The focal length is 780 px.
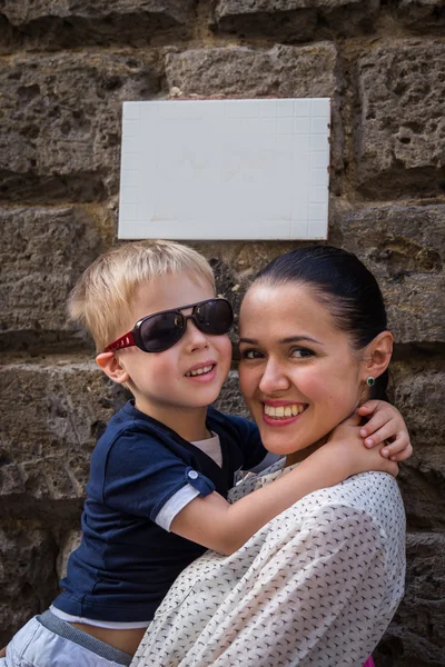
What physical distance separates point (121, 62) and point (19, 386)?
3.51 feet

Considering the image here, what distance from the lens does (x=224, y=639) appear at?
135cm

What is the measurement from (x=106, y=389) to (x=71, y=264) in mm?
410

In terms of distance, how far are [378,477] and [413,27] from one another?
1.46m

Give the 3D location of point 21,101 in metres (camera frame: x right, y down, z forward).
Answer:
(-0.65, -0.75, 2.52)

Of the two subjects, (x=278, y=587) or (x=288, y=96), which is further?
(x=288, y=96)

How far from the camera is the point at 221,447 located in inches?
77.9

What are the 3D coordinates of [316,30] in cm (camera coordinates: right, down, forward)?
(29, -93, 241)

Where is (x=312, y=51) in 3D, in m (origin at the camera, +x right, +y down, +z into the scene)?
(0.27, -0.85, 2.36)

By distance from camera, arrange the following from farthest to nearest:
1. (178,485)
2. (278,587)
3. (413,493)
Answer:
(413,493) > (178,485) > (278,587)

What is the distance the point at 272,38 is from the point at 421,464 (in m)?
1.37

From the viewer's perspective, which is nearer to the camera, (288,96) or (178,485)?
(178,485)

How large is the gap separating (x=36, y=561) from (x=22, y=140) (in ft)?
4.38

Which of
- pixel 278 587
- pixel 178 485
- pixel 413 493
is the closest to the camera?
pixel 278 587

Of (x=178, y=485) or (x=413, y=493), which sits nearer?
(x=178, y=485)

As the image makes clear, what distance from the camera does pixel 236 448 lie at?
2033 millimetres

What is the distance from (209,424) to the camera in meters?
2.04

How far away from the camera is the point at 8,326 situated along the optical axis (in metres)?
2.45

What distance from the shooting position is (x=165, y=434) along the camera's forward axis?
179cm

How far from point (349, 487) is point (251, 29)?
5.15ft

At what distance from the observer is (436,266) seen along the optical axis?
2256mm

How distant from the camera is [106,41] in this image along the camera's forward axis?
99.1 inches

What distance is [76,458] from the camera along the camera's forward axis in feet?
7.84
